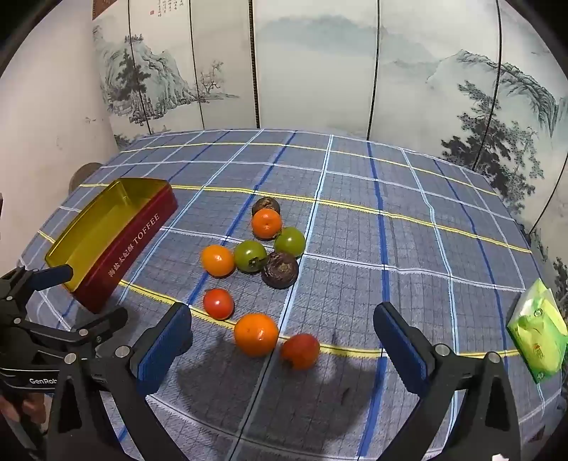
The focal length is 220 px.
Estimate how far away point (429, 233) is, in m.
0.283
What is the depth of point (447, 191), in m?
0.371
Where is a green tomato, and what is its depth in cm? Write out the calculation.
Pixel: (290, 240)
Edges: (277, 236), (305, 245)
Span in pixels = sqrt((305 - 277)^2 + (245 - 236)^2) = 29 px
Actual span ≈ 3.3 cm
Depth = focal length * actual span / span in pixels = 220 * 3.3 / 29 = 25.0 cm
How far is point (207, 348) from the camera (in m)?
0.185
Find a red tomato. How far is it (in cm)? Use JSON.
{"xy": [217, 301], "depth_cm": 19.6}
